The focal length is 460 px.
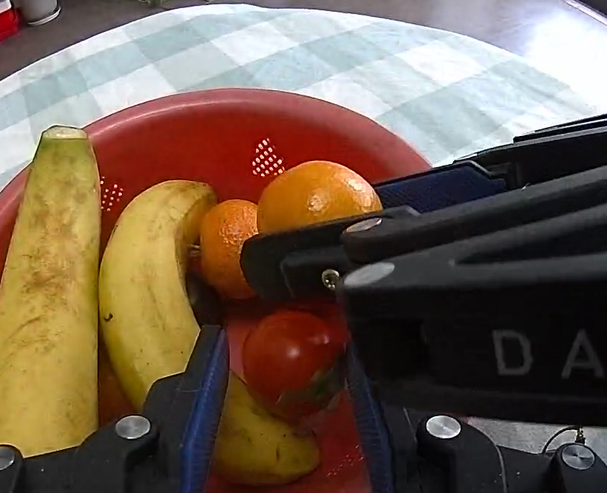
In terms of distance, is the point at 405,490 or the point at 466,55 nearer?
the point at 405,490

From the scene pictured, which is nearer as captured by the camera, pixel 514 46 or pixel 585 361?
pixel 585 361

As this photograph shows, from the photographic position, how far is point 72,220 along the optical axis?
15.4 cm

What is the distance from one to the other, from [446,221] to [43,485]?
83 millimetres

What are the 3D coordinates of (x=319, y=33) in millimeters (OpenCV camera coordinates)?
(15, -178, 354)

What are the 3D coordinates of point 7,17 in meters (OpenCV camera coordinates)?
(-1.167, -0.894, 1.358)

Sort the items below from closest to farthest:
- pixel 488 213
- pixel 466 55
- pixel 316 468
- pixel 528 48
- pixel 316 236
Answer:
1. pixel 488 213
2. pixel 316 236
3. pixel 316 468
4. pixel 466 55
5. pixel 528 48

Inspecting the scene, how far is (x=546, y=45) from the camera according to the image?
4.441 feet

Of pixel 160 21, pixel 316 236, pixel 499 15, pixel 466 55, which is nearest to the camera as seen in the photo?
pixel 316 236

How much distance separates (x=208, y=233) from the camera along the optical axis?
0.564ft

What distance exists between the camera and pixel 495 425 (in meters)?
0.163

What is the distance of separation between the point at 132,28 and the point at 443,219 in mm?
406

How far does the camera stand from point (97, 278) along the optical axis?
0.151 meters

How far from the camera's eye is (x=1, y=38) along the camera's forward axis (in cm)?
140.2

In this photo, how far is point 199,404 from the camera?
0.086 m

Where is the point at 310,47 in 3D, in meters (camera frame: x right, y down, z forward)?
(0.006, -0.157, 0.338)

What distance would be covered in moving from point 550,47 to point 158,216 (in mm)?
1656

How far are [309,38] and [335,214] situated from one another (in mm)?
274

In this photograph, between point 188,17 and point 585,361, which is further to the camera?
point 188,17

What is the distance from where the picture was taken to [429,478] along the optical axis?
2.71 inches

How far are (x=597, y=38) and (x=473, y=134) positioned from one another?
178.1cm

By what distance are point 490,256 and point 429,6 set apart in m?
1.747

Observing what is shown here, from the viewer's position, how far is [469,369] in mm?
46
